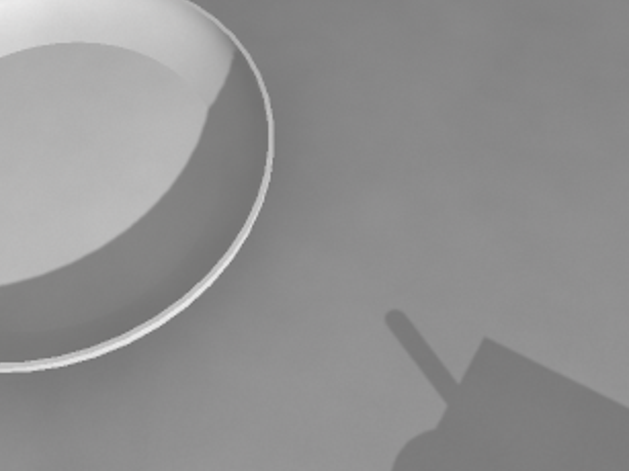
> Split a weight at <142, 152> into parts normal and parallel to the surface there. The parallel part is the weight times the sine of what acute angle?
0°
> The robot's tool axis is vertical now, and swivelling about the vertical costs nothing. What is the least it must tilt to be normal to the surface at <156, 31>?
30°
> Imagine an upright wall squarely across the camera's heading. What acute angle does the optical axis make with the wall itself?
30°
